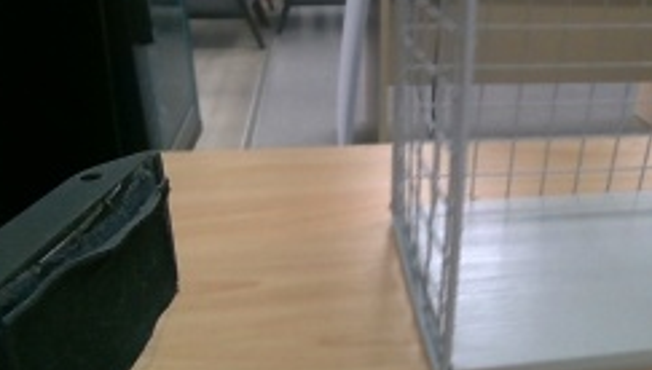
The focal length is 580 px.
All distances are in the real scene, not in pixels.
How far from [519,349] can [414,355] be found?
5.3 cm

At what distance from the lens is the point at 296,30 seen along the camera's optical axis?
3.725 meters

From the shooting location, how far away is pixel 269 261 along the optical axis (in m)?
0.376

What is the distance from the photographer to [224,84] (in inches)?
111.51

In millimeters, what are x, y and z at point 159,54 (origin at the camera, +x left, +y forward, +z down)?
(431, 1582, -343)

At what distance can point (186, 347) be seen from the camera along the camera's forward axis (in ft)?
1.029

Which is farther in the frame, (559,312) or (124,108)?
(124,108)

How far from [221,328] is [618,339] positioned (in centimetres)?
20.7

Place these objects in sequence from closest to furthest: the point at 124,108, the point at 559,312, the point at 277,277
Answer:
the point at 559,312 < the point at 277,277 < the point at 124,108

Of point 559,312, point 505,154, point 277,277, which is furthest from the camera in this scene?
point 505,154

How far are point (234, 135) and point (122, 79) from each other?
0.937m

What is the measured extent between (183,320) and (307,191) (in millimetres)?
152

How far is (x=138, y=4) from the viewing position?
4.478ft

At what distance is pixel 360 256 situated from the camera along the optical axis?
0.376 metres

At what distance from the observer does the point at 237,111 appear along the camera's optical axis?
249.0 cm

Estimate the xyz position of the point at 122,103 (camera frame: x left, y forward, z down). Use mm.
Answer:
(458, 1387, -188)

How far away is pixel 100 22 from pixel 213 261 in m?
1.021

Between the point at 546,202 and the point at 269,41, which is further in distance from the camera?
the point at 269,41

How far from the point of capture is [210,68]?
3036 mm

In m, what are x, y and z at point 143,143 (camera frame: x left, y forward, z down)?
(0.431, 1.456, -0.101)

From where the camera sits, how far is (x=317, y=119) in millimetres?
2383

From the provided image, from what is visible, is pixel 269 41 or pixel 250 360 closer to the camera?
pixel 250 360

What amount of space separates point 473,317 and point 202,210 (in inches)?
8.69
